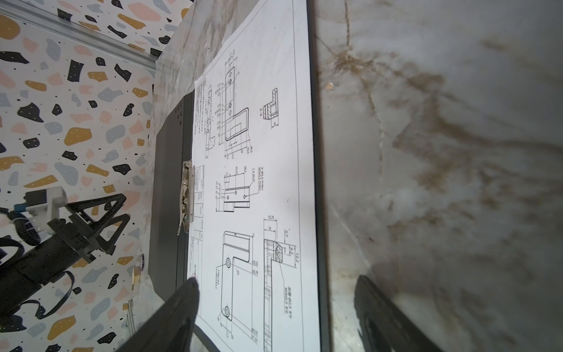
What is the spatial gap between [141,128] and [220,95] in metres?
0.550

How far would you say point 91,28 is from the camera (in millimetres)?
512

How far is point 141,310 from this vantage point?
19.22 inches

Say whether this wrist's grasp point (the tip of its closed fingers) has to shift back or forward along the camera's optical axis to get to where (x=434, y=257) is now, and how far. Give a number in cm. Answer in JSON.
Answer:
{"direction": "back", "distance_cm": 1.8}

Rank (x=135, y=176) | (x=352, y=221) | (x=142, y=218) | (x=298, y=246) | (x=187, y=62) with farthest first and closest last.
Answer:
1. (x=135, y=176)
2. (x=142, y=218)
3. (x=187, y=62)
4. (x=298, y=246)
5. (x=352, y=221)

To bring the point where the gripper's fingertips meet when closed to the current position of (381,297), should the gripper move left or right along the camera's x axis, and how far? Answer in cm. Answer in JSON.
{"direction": "right", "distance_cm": 4.2}

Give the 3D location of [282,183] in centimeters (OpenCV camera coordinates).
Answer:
(0.4, 0.6, 13.9)

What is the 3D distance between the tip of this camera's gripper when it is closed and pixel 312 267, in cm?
3.0

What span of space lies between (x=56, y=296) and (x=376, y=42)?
2.871 ft

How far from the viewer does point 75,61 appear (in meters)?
0.525

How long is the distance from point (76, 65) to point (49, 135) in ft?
0.614

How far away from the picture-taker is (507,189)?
6.4cm

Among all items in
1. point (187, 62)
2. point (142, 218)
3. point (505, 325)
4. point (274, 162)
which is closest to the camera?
point (505, 325)

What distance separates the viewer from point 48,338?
0.537 metres

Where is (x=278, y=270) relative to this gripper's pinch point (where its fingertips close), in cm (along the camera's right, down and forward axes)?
(0.2, 1.2, 4.2)

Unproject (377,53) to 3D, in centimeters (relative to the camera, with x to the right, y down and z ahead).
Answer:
(5.0, -5.6, 9.8)

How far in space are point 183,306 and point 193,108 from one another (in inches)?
10.79

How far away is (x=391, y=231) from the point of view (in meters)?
0.087

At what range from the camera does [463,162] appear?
2.84 inches

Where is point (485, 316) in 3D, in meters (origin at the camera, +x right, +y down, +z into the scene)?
(0.069, 0.044, 0.065)

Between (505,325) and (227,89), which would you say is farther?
(227,89)

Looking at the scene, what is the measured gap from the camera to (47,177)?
0.513 meters

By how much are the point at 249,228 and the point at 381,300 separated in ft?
0.362

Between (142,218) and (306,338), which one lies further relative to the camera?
(142,218)

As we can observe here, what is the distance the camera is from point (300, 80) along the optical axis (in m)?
0.134

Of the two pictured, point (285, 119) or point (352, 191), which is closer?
point (352, 191)

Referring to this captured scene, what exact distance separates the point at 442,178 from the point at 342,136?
47mm
